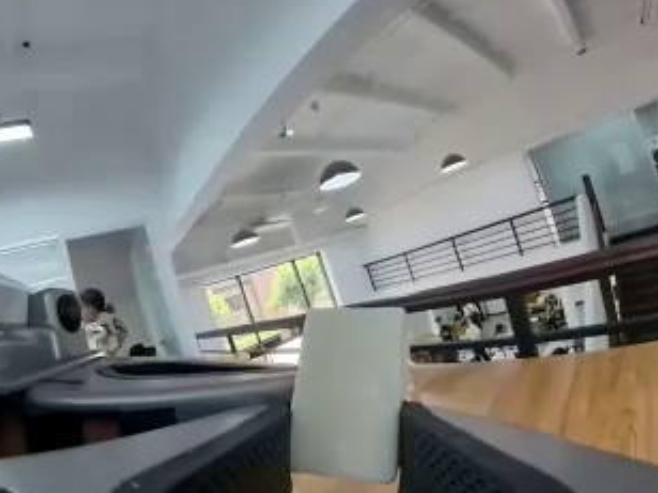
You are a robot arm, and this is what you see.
Could a parallel gripper set to 22 millimeters close around the food? Answer yes or no.
=> no
what is distance of the food to the camera
Report lengths in mm. Roughly is fine. Tell me briefly.
=> I'd estimate 100 millimeters.
